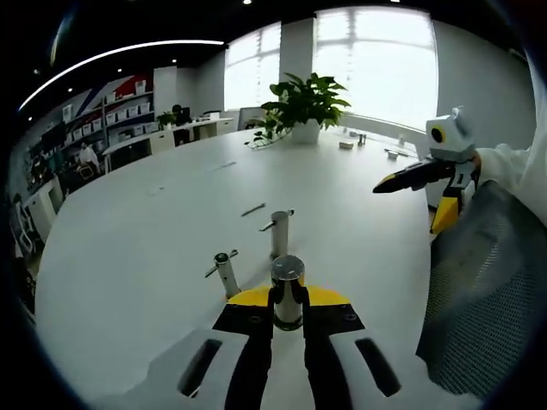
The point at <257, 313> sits 7.6 centimeters from the camera.
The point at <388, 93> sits 162.6 centimeters from the camera.
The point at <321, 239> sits 25.9 centimeters from the camera.
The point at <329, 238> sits 26.2 centimeters from the camera.
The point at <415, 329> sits 11.7 centimeters from the camera.
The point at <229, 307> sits 8.0 centimeters from the camera.
